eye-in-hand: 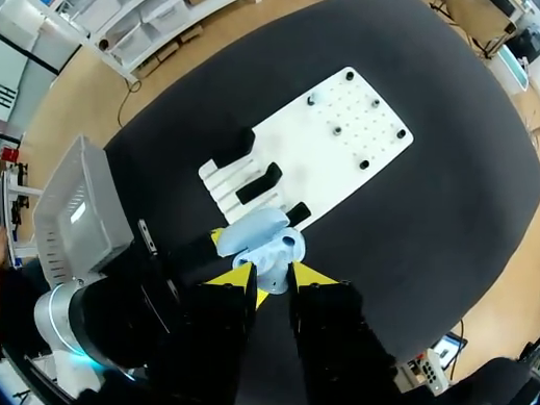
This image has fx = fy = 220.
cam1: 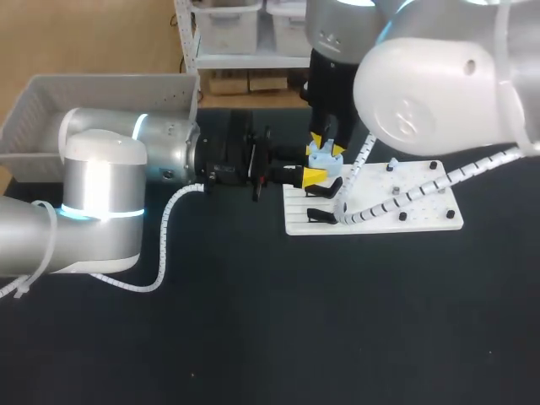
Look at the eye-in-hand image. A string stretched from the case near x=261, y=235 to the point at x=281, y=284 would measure 3 centimetres.
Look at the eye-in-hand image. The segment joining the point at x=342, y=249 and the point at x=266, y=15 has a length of 162 centimetres.
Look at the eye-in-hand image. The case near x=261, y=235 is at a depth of 13 centimetres.
